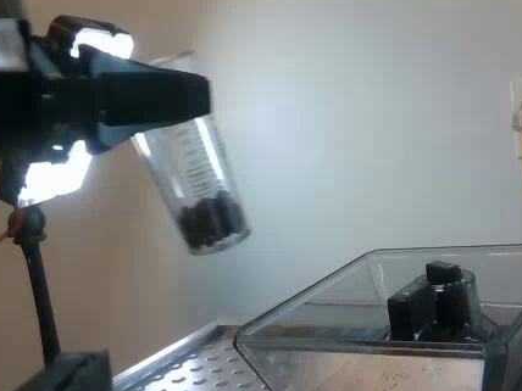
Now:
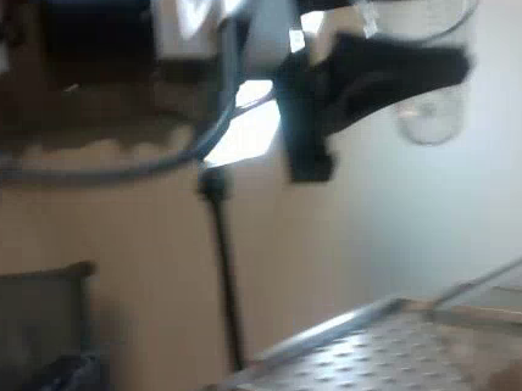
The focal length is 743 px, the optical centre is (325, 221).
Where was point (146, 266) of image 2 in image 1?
out of view
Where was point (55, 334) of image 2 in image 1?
out of view
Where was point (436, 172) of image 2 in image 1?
[259, 193]
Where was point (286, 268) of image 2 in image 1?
[114, 305]
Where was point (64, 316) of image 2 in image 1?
out of view
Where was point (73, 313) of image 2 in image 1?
out of view
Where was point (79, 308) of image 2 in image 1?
out of view
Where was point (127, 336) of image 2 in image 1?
out of view
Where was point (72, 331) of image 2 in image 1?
out of view
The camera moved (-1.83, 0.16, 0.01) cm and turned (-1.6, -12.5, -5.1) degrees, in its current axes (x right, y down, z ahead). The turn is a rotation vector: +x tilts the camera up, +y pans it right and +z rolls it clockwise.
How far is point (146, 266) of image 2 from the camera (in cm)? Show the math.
In image 1: out of view, so can't triangulate
Depth: about 202.9 cm
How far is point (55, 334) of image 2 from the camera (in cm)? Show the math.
In image 1: out of view, so can't triangulate
Depth: about 155.5 cm
